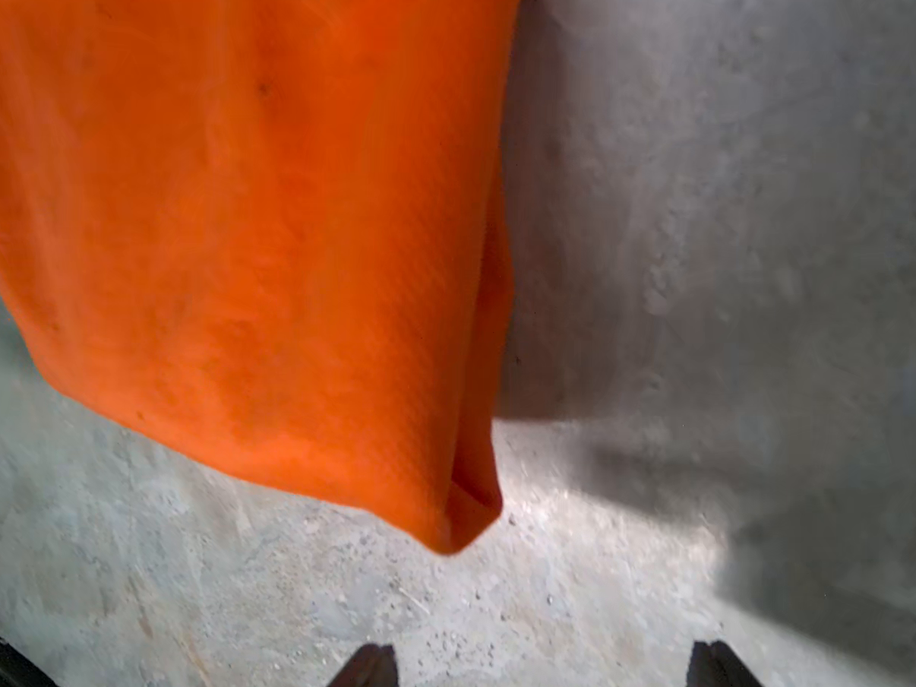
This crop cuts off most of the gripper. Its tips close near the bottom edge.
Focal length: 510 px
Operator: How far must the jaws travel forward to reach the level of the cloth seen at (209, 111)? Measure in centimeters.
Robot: ~6.8 cm.
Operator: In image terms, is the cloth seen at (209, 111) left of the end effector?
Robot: Yep.
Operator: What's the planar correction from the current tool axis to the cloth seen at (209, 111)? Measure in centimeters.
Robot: Left by 7.6 cm, up by 8.7 cm.
